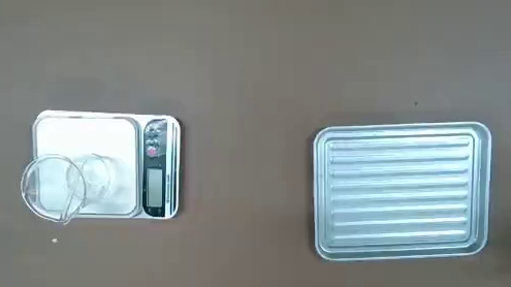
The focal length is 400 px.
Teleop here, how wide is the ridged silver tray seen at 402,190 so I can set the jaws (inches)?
10.1 inches
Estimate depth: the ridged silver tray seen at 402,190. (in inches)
23.3 inches
